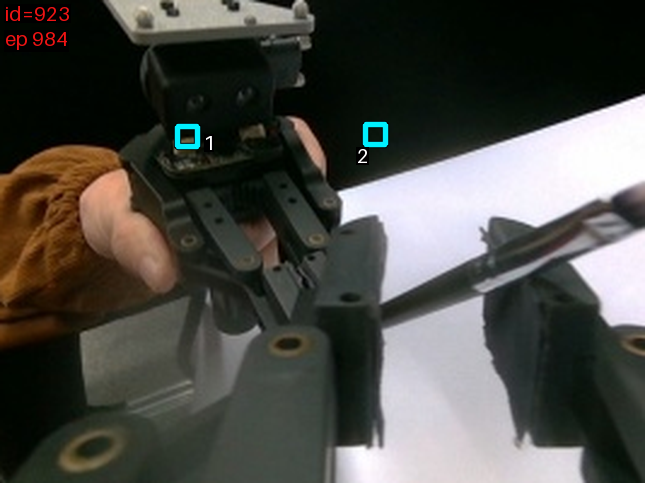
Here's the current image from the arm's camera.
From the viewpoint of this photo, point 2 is 91.7 centimeters away.
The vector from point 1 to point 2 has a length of 73.8 centimeters.
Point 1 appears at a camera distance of 21.0 centimeters.
